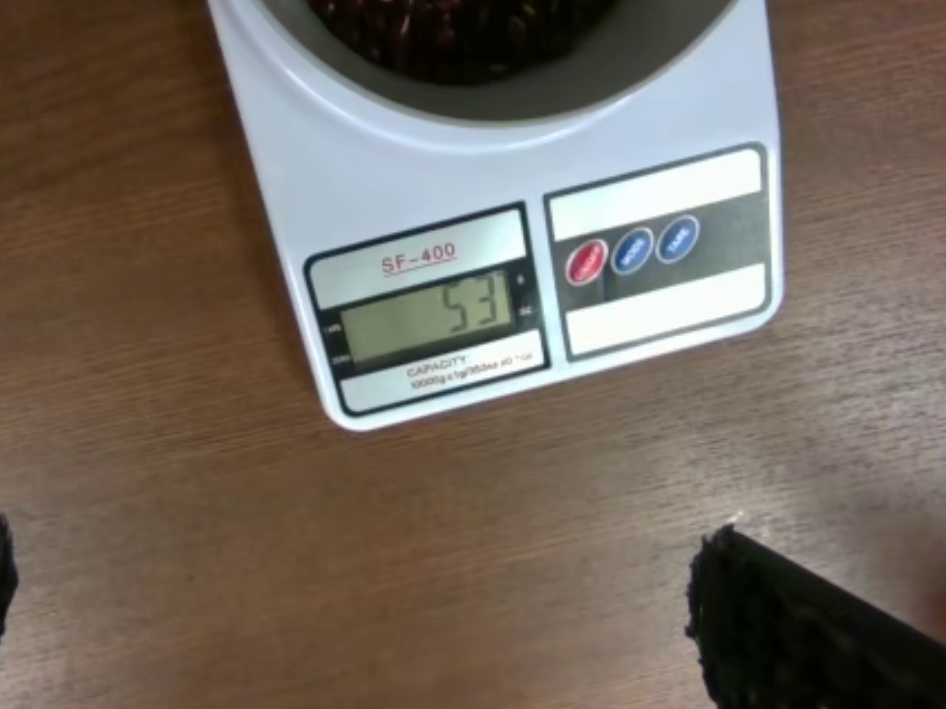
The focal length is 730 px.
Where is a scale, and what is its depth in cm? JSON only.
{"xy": [526, 224], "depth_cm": 21.7}
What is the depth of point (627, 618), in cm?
27.6
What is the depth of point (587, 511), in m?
0.264
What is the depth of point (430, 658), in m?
0.275
